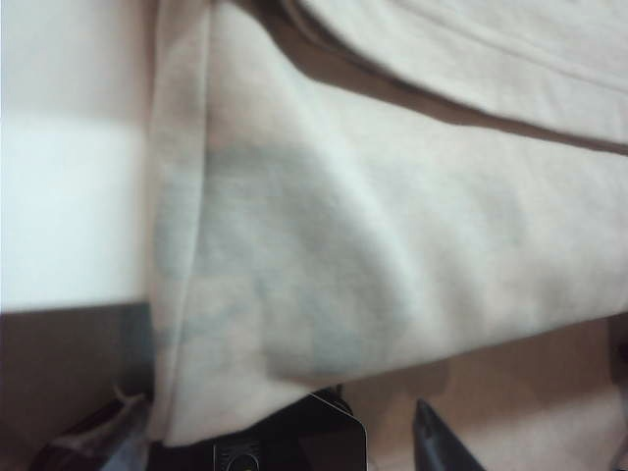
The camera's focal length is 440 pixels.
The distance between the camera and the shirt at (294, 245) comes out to 3.9 inches.
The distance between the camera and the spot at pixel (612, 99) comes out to 7.0 inches.
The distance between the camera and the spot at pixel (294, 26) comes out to 4.2 inches.
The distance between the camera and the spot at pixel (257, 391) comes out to 4.0 inches.
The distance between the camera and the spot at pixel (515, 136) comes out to 5.9 inches.
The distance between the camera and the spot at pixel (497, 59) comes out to 5.8 inches.
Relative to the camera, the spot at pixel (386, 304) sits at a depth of 4.4 inches.
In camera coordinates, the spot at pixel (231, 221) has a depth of 3.7 inches.
